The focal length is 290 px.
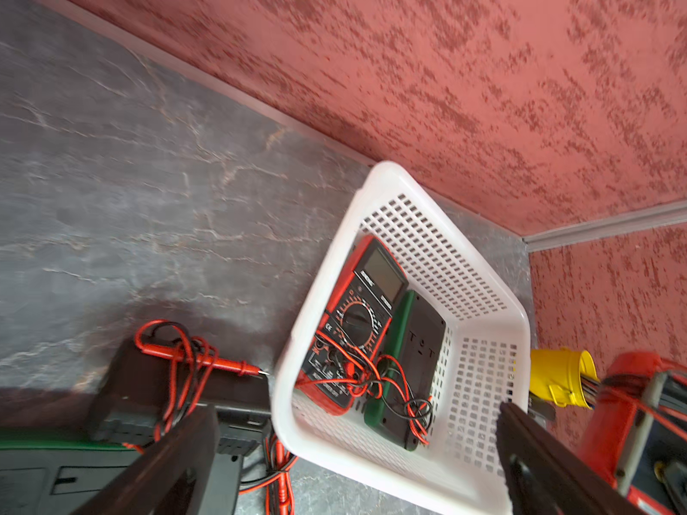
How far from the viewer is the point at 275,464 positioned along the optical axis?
0.277 metres

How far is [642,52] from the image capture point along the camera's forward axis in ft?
0.876

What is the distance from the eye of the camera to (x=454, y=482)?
14.06 inches

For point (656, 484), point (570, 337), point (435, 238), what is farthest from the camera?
point (570, 337)

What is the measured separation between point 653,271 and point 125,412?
0.874 m

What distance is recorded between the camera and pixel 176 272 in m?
0.266

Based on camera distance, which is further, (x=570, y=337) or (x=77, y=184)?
(x=570, y=337)

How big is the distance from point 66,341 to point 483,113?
18.34 inches

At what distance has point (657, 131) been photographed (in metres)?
0.365

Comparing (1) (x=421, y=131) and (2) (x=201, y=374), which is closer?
(2) (x=201, y=374)

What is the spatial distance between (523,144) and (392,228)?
0.780 feet

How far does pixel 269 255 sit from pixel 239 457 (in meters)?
0.173

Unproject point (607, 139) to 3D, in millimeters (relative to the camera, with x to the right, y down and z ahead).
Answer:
(369, -154, 386)

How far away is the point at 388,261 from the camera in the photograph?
37.0 centimetres

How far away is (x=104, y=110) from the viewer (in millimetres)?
255

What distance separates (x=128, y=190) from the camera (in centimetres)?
25.6

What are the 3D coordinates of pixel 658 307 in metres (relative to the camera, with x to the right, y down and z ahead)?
(0.640, 0.095, 0.559)
